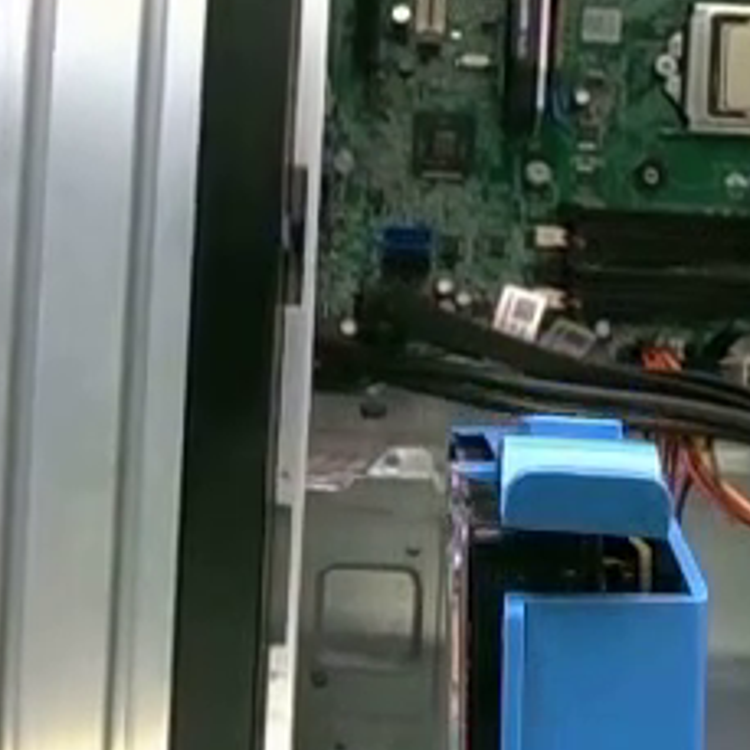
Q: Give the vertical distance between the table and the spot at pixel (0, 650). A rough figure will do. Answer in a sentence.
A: The spot at pixel (0, 650) is 0 inches above the table.
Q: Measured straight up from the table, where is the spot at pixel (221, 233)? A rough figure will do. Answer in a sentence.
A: Measured up from the table, the spot at pixel (221, 233) is at 7 inches.
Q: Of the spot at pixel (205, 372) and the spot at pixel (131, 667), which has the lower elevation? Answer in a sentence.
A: Of the spot at pixel (205, 372) and the spot at pixel (131, 667), the spot at pixel (131, 667) is lower.
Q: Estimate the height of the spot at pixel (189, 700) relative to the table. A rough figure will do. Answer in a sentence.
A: The spot at pixel (189, 700) is 7 inches above the table.
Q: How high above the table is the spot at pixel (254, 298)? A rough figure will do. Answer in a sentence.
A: Relative to the table, the height of the spot at pixel (254, 298) is 7 inches.
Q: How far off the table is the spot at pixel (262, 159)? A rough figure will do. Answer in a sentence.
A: Relative to the table, the height of the spot at pixel (262, 159) is 7 inches.
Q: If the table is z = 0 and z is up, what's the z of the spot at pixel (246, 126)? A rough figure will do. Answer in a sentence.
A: Relative to the table, the height of the spot at pixel (246, 126) is 7 inches.
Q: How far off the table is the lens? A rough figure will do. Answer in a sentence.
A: The camera is 18 inches above the table.
